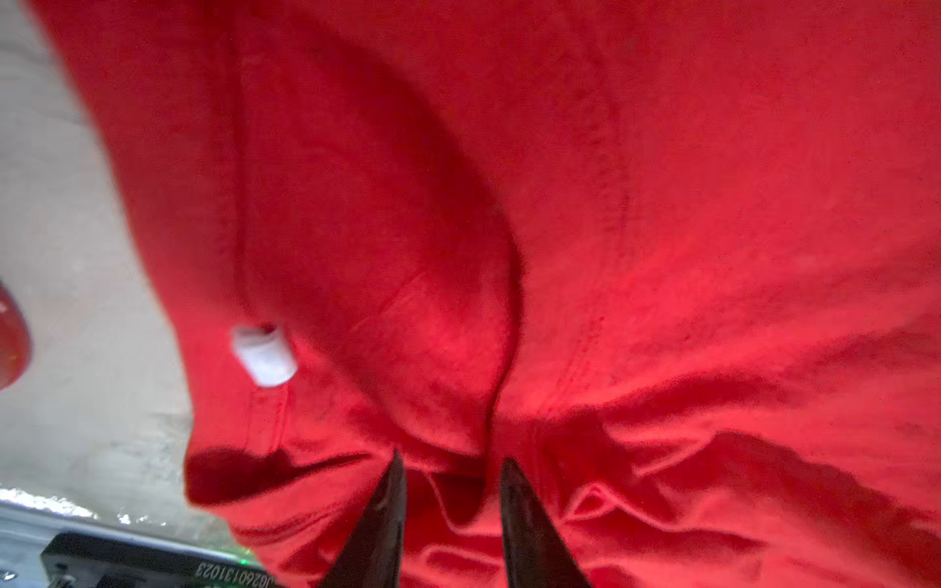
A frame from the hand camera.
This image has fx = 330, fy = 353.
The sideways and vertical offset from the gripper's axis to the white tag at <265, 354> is 5.5 cm to the left and 2.7 cm up.
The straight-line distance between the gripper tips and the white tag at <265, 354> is 6.4 cm.
